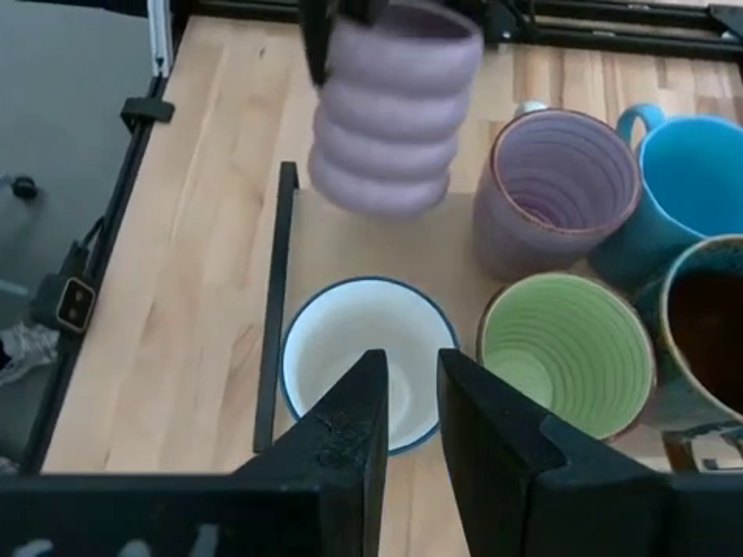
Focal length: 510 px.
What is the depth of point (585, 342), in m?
0.269
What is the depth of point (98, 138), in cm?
146.0
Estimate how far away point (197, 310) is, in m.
0.504
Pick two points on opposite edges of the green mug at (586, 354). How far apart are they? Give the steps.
True size ≈ 8.6 cm
Endpoints: (494, 298), (651, 394)
Size in pixels = √((651 - 494)² + (394 - 298)²) = 184 px
